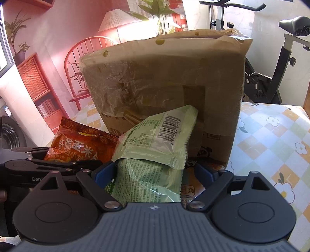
Pixel x=233, y=46 is less than 50 mm from camera, true? (Y/N) N.
What's the camera's distance to pixel x=44, y=167? Roughly 126 mm.
Which one is farther, camera-wise: the green packet located at x=147, y=174 or pixel x=49, y=57? I think pixel x=49, y=57.
Say the depth of pixel x=90, y=106. 606 mm, roughly.
How far off is pixel x=200, y=134 from whoever took this picture? I'd estimate 209 mm.
How far does pixel x=210, y=79 lie from the point of view of this shot? Pixel x=210, y=79 sits about 146 mm away.
The green packet located at x=147, y=174 is how far from pixel x=90, y=106? roughly 588 mm
Give the depth of pixel x=213, y=10 relative to the camera. Depth: 1009 mm.
